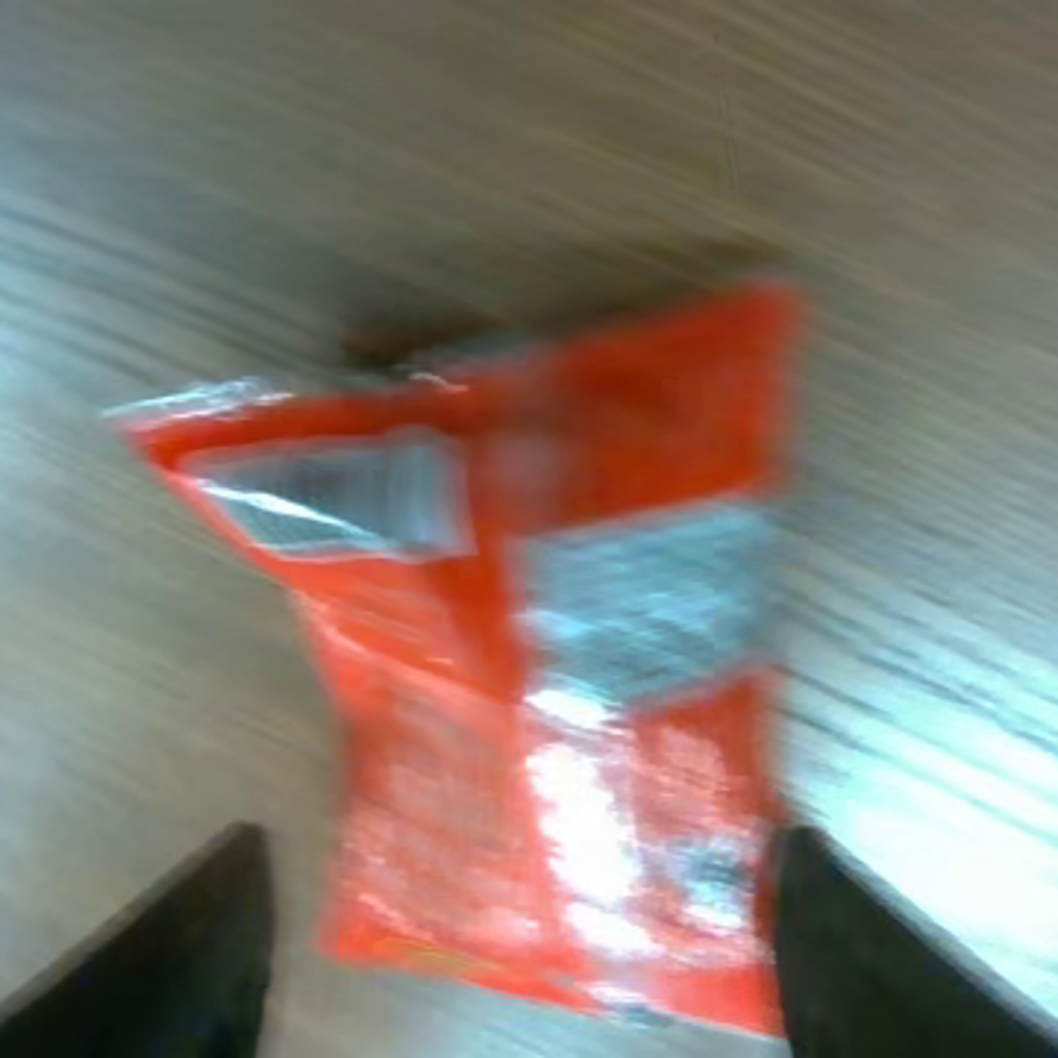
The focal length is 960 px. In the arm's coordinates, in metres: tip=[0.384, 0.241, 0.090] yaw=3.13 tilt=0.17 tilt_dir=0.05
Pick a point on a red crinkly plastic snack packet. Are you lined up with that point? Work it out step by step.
Red crinkly plastic snack packet: at (504, 512)
Spot straight below the gripper: (592, 552)
Gap right in the picture ≈ -0.015 m
Gap up in the picture ≈ 0.006 m
Picture right, in the arm's axes = (cos(yaw), sin(yaw)) = (cos(3.13), sin(3.13)) = (-1.000, 0.012)
Picture up, in the arm's axes = (-sin(yaw), cos(yaw)) = (-0.012, -1.000)
Move = gap right × picture right + gap up × picture up = -0.015 × (-1.000, 0.012) + 0.006 × (-0.012, -1.000) = (0.015, -0.006) m
New position = tip + move = (0.384, 0.241) + (0.015, -0.006) = (0.399, 0.235) m
Distance to move = √(0.015² + (-0.006)²) = 0.016 m
Lined up (within 0.02 m)? 0.016 < 0.02, so yes
